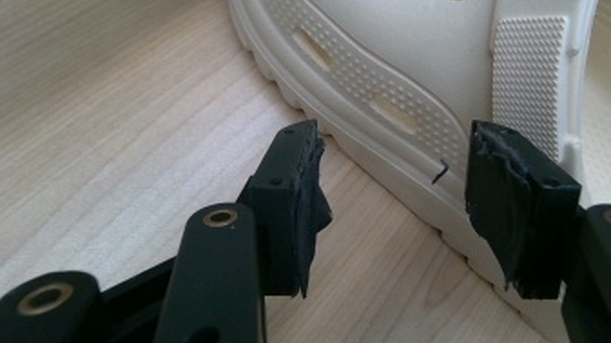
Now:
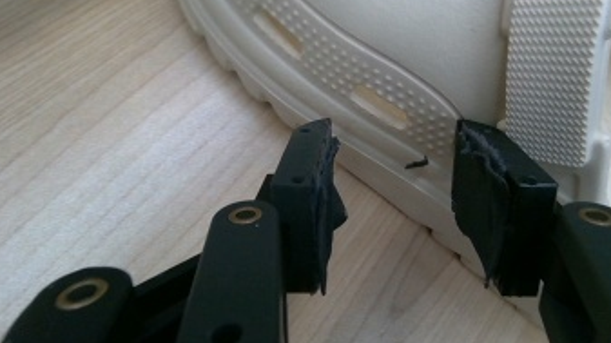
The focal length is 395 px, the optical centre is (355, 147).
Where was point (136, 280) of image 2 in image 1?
hidden
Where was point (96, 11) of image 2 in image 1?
[172, 40]
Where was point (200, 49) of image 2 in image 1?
[256, 71]
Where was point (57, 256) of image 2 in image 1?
[139, 245]
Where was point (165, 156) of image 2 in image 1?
[228, 162]
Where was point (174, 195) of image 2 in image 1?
[235, 195]
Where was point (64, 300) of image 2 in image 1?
on the gripper
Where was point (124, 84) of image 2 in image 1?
[194, 100]
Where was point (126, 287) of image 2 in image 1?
on the gripper
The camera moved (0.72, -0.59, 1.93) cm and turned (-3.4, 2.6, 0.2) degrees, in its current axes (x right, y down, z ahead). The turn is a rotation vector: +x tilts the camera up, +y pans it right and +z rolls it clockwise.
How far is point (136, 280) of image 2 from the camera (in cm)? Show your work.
Same point in image 1: hidden, so can't triangulate
Depth by eye: about 12.0 cm
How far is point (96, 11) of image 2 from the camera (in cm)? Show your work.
Same point in image 1: (172, 40)
Lens distortion: small
Without the rotation = (172, 40) rotated by (3.4, -2.6, -0.2) degrees = (146, 12)
Shift in x = 146 - 96 = 50 px
Pixels from centre = 146 - 355 = -209 px
Depth = (focal length * move right - pixels from centre * move ahead) / shift = (395 * 0.72 - (-209) * 1.93) / 50 = (284.4 - (-403.37)) / 50 = 687.77 / 50 = 13.8 cm
